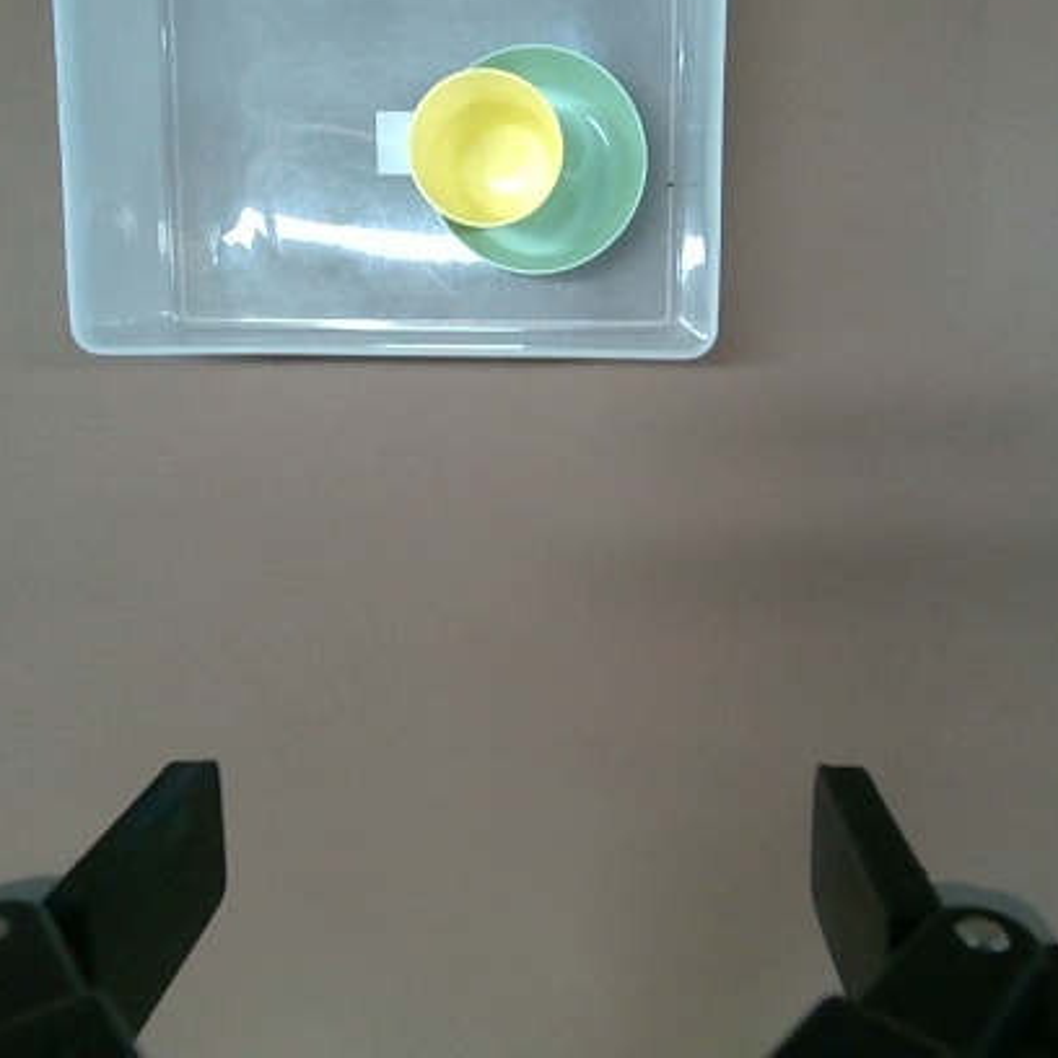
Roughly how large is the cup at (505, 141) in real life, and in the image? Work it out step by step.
Physical size ≈ 7.8 cm
Opposite edges: (411, 173), (558, 124)
Apparent size = √((558 − 411)² + (173 − 124)²) = 155 px
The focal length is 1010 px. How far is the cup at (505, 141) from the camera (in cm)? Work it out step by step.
Distance from the camera = focal length × physical size / apparent size = 1010 × 7.8 / 155 = 50.8 cm
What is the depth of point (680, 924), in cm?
64.1
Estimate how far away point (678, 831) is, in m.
0.632
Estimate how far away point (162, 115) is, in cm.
57.5
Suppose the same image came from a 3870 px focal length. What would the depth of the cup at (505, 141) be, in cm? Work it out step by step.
Distance from the camera = focal length × physical size / apparent size = 3870 × 7.8 / 155 = 194.7 cm
